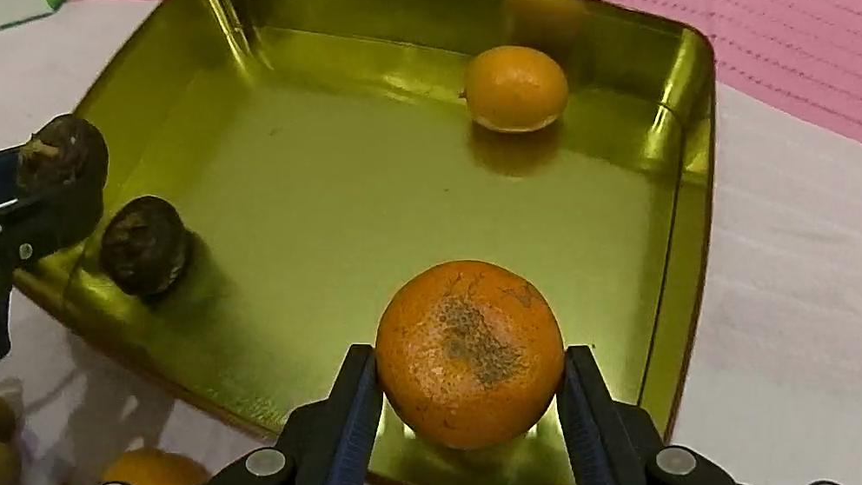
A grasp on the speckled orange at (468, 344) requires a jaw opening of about 4 centimeters.
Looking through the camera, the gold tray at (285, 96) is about 23 centimeters away.
